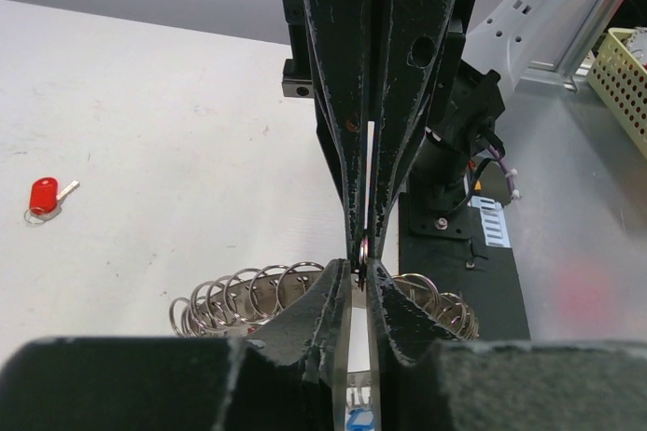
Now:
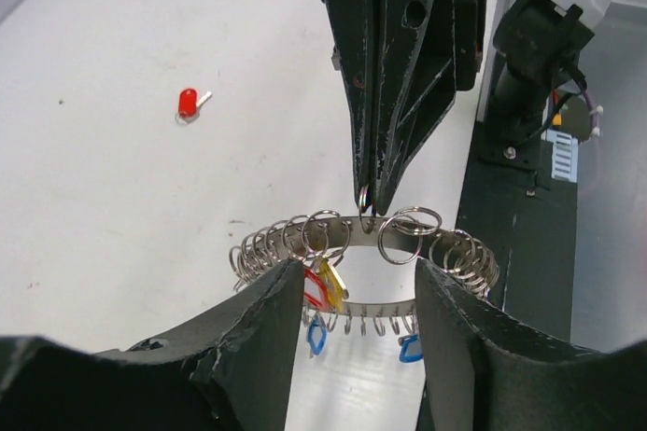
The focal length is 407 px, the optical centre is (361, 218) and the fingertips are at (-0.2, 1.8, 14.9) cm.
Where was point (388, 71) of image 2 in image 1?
[389, 114]
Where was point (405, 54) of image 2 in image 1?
[410, 96]
